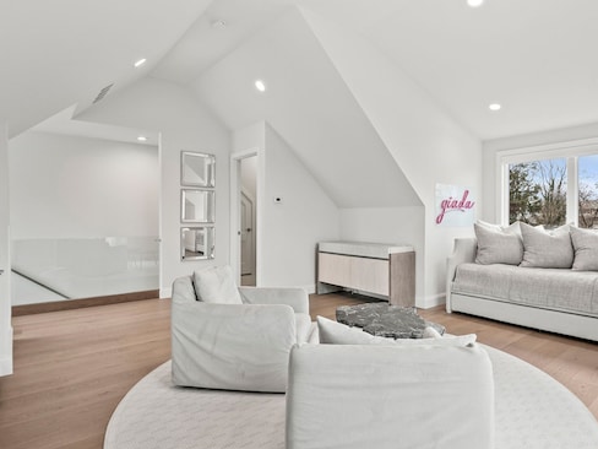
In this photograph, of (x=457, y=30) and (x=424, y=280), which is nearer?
(x=457, y=30)

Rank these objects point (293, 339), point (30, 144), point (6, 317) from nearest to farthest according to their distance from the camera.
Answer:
1. point (293, 339)
2. point (6, 317)
3. point (30, 144)

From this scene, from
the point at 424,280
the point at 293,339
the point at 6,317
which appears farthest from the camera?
the point at 424,280

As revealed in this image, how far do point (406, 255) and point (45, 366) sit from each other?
3.49 m

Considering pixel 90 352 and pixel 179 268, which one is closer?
pixel 90 352

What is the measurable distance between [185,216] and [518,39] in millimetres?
4398

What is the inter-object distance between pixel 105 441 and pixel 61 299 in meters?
3.45

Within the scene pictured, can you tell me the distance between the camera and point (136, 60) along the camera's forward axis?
11.5 ft

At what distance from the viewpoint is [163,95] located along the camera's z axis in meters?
5.41

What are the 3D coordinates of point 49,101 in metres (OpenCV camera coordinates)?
(-1.87, -0.93, 3.18)

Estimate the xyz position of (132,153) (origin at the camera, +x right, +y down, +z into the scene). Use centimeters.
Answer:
(-245, -105, 618)

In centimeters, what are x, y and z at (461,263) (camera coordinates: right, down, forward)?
(183, 43, 432)

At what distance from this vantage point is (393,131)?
4.17 metres

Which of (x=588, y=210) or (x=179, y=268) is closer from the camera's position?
(x=588, y=210)

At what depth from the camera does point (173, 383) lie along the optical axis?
2.54m

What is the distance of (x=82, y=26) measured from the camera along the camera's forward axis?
2.16 meters

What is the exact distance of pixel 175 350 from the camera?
246 centimetres

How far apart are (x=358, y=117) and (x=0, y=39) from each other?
293 centimetres

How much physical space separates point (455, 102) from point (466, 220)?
1490mm

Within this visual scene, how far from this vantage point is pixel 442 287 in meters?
4.74

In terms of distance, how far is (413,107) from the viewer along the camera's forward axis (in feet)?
13.9

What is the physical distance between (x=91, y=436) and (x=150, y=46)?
107 inches

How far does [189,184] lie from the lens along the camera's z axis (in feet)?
18.4
